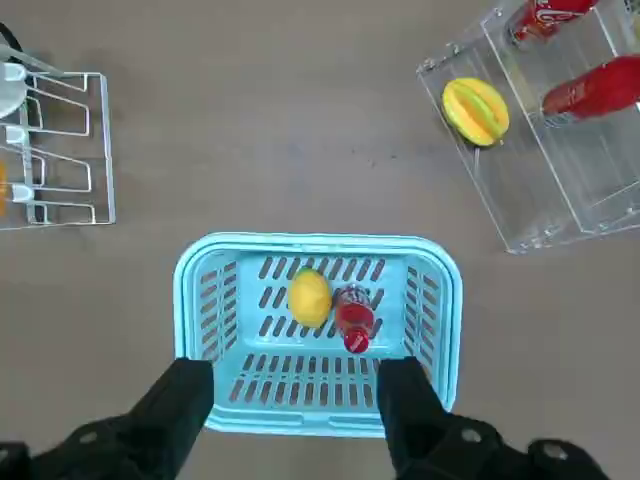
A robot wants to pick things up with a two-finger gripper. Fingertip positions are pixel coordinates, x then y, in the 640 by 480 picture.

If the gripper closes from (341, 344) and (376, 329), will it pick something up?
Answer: Yes

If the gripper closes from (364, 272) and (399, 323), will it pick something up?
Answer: No

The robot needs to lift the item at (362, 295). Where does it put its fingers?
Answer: [[325, 342], [386, 319]]

